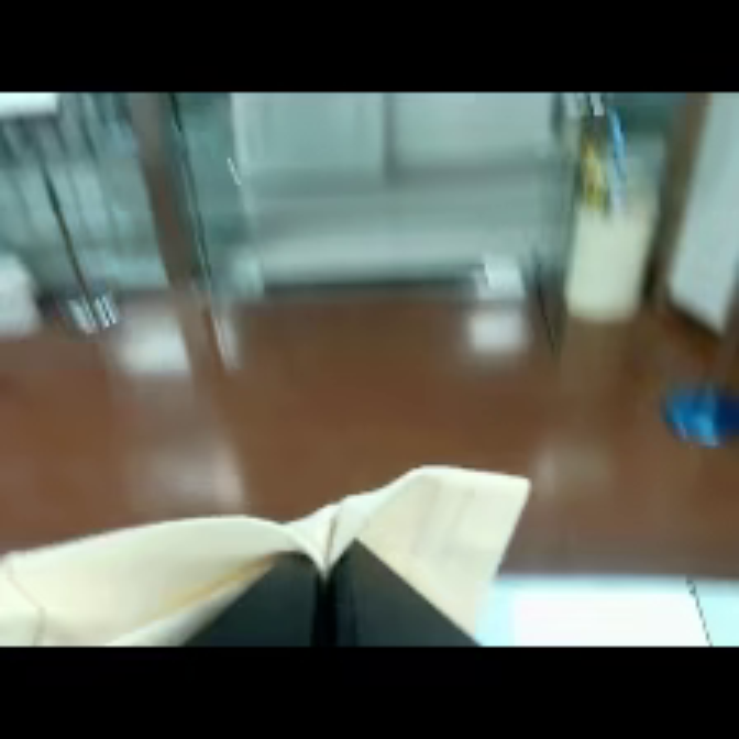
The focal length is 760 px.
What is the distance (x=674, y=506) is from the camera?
2.837ft

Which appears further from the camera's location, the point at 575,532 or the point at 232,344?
the point at 232,344

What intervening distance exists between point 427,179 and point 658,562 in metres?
0.773

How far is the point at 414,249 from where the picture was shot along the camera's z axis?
1392 millimetres

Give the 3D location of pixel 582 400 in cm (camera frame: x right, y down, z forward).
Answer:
(36.0, -1.5, 104.1)

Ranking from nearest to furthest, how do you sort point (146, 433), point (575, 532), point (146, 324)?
1. point (575, 532)
2. point (146, 433)
3. point (146, 324)

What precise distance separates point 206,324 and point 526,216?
593 mm

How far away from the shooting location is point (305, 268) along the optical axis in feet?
4.721

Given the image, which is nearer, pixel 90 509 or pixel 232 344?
pixel 90 509

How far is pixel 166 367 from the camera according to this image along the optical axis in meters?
1.225

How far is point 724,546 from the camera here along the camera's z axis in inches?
32.19

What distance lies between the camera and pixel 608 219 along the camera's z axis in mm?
1134

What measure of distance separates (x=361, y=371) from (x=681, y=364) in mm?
459

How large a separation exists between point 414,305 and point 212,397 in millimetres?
393

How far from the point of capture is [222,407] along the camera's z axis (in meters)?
1.125

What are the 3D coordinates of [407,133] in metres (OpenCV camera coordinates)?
(0.144, -0.461, 1.254)

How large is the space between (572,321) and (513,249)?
0.243 metres

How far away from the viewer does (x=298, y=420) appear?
3.558 feet

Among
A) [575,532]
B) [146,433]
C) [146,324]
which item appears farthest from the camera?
[146,324]

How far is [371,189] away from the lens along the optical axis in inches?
52.28

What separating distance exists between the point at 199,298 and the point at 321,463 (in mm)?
518

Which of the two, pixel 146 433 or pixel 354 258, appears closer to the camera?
pixel 146 433

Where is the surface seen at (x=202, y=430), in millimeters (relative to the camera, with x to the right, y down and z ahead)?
(-169, 27, 1088)
